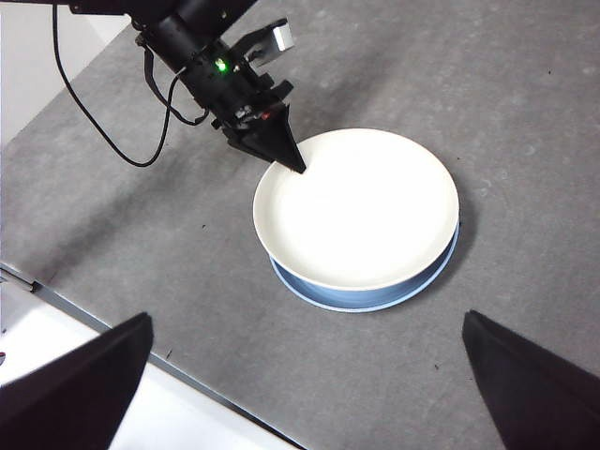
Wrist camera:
**Question:** Which sits further from the lens, pixel [294, 211] or pixel [423, 253]?
[1] pixel [294, 211]
[2] pixel [423, 253]
**Answer:** 1

**Question:** Less than 12 inches from the camera: is that where pixel [393, 55] is?
[1] No
[2] Yes
**Answer:** 1

**Question:** In this photo, does pixel [59, 96] lie less than 70 inches from the point the shot was taken from?
[1] Yes
[2] No
**Answer:** 1

**Question:** Looking at this photo, what's the depth of pixel [155, 18]?
[1] 10 inches
[2] 14 inches
**Answer:** 2

**Question:** Would pixel [397, 409] be more than 9 inches from the camera in this shot?
[1] Yes
[2] No
**Answer:** 1

**Question:** is pixel [254, 47] further away than 20 inches from cam
[1] Yes
[2] No
**Answer:** 2

